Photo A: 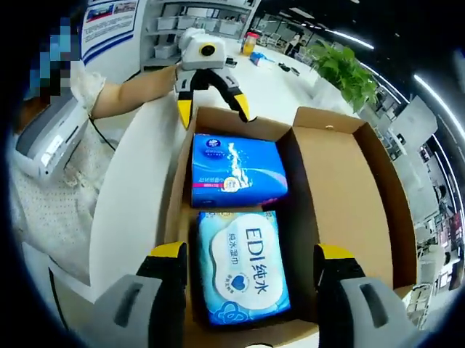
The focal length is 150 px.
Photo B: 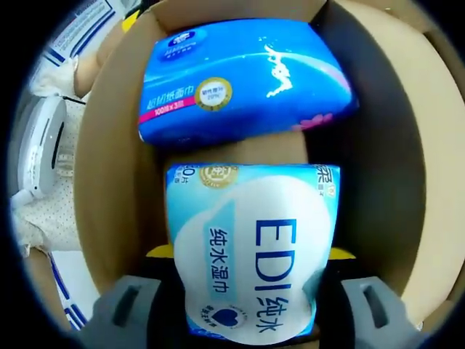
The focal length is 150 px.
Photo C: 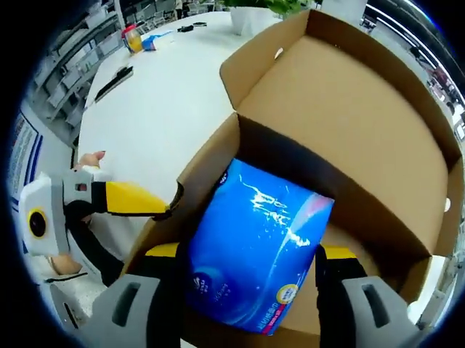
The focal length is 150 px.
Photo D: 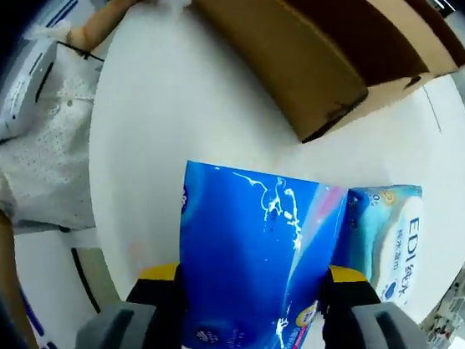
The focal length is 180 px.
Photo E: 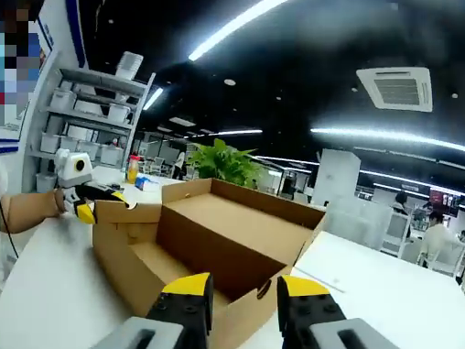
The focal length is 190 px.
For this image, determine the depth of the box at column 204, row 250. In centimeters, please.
29.4 cm
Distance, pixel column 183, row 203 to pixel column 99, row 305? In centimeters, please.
28.6 cm
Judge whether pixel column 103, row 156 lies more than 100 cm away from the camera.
Yes
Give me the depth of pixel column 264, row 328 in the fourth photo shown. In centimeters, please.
7.0 cm
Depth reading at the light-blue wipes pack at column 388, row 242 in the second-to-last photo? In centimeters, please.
7.7 cm
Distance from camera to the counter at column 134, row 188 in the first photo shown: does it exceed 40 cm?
No
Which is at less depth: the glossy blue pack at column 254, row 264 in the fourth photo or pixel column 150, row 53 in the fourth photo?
The glossy blue pack at column 254, row 264 in the fourth photo
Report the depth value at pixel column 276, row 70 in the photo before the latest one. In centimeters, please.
11.7 cm
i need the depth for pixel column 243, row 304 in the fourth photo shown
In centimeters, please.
7.2 cm
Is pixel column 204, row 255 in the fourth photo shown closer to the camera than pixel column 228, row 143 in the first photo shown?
Yes
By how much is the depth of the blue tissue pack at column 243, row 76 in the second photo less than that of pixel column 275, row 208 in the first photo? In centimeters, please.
18.2 cm
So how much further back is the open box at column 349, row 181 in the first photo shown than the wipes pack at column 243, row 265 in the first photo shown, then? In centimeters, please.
5.1 cm
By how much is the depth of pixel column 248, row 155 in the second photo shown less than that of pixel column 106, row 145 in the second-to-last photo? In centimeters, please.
2.3 cm
